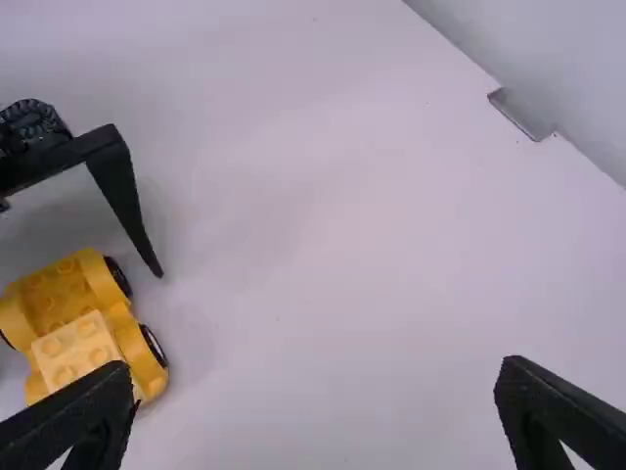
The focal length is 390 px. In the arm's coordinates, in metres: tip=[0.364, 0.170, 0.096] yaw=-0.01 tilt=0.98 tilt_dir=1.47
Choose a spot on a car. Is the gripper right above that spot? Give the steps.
Car: at (74, 338)
Where the gripper would land: (286, 422)
Gap right in the image: about -0.104 m
Gap up in the image: about 0.033 m
Image right, in the arm's axes = (cos(yaw), sin(yaw)) = (cos(-0.01), sin(-0.01)) = (1.000, -0.010)
Image up, in the arm's axes = (-sin(yaw), cos(yaw)) = (0.010, 1.000)
Move = gap right * image right + gap up * image up = -0.104 * (1.000, -0.010) + 0.033 * (0.010, 1.000) = (-0.104, 0.034) m
Goal = tip + move = (0.364, 0.170) + (-0.104, 0.034) = (0.260, 0.204) m
Distance to move = sqrt((-0.104)^2 + 0.034^2) = 0.109 m
Lined up (within 0.02 m)? 0.109 >= 0.02, so no
